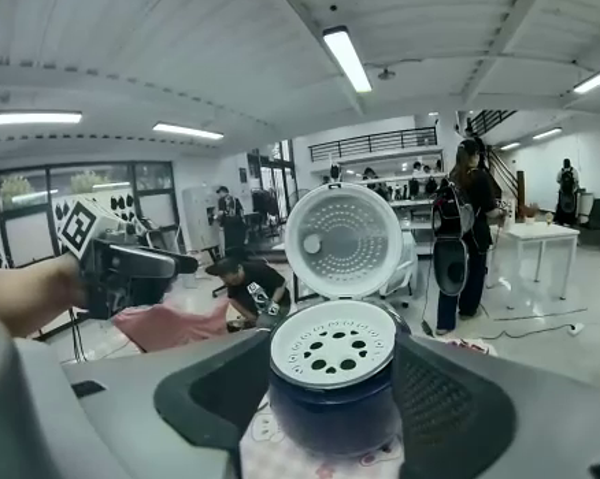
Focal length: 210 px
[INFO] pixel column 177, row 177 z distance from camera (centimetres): 431.9
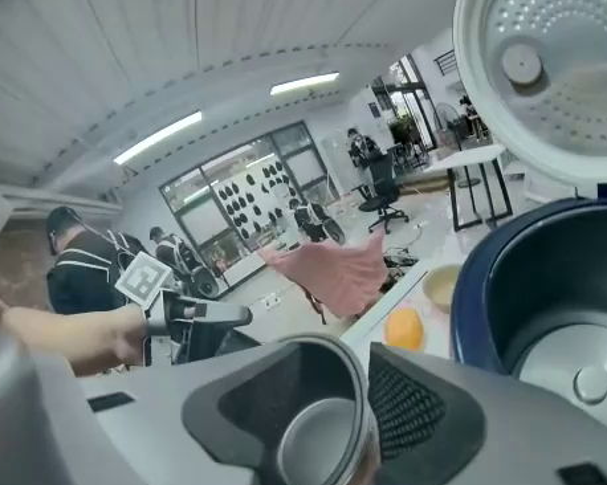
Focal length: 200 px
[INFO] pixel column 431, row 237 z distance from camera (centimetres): 188.2
